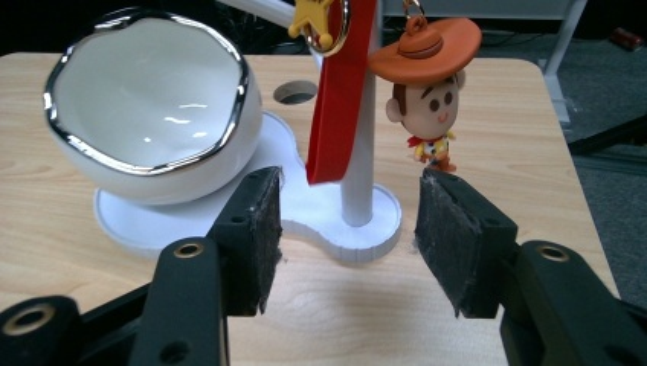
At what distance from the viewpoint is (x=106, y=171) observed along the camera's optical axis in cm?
19.1

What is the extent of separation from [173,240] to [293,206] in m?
0.085

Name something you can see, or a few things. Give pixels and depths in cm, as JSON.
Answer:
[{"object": "keychain", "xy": [428, 92], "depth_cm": 14.8}]

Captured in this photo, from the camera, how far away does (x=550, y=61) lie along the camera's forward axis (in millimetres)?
1362

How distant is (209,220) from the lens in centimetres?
23.4

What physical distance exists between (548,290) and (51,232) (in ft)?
1.081

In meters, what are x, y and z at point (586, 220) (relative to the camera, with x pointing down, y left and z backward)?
(0.025, -0.173, -0.216)

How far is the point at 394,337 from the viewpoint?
0.590ft

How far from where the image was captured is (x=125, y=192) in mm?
205

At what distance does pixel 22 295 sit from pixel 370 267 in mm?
238

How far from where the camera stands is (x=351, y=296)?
0.198 m

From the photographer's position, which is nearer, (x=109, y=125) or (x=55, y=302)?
(x=55, y=302)

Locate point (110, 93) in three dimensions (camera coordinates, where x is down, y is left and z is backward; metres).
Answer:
(-0.065, 0.155, -0.240)

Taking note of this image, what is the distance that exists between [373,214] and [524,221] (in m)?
0.101

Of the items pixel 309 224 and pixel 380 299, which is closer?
pixel 380 299

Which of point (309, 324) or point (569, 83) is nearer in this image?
point (309, 324)

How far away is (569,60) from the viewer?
151.5cm

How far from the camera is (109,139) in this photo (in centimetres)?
23.8
